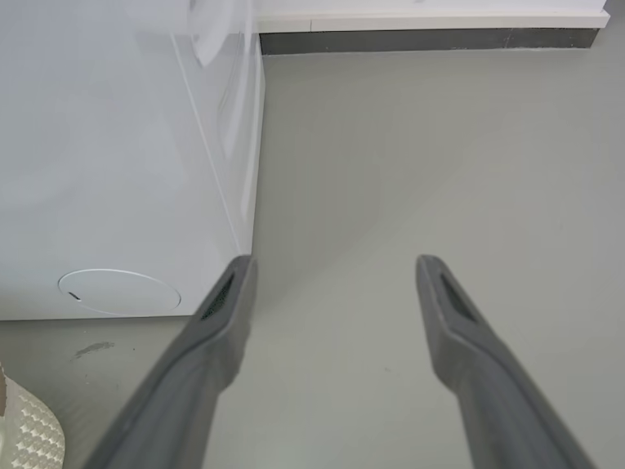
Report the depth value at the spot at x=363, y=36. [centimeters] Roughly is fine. 82 cm
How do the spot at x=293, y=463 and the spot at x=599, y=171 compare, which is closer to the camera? the spot at x=293, y=463
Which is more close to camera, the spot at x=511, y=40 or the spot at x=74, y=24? the spot at x=74, y=24
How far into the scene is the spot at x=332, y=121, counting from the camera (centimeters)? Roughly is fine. 72 cm
